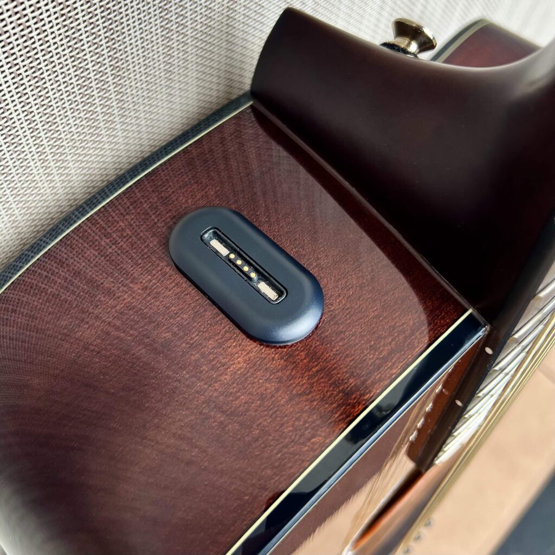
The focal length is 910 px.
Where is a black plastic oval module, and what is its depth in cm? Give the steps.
Location: (247, 275)
Edges: (180, 220), (313, 329)
Apparent size = √((313 − 180)² + (329 − 220)²) = 172 px
Physical size ≈ 4.9 cm
Depth = focal length × physical size ÷ apparent size = 910 × 4.9 ÷ 172 = 25.9 cm
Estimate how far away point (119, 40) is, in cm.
26.3
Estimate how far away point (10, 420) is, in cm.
25.2
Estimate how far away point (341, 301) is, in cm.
26.0
